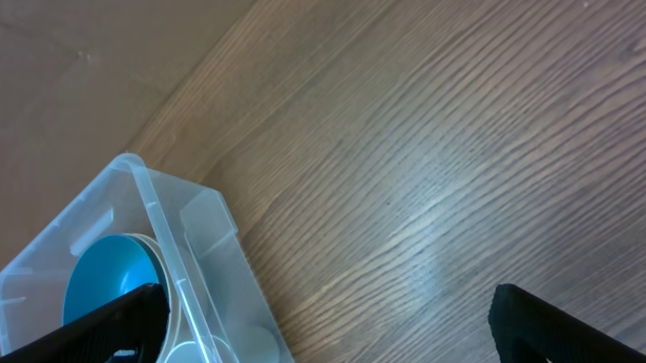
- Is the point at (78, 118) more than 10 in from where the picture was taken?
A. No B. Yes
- B. Yes
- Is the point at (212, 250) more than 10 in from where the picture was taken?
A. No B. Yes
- B. Yes
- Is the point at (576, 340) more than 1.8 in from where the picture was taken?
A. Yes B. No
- A. Yes
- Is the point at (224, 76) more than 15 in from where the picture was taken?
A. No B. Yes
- B. Yes
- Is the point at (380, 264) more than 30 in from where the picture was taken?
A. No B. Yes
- A. No
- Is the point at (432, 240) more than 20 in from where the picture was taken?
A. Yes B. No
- B. No
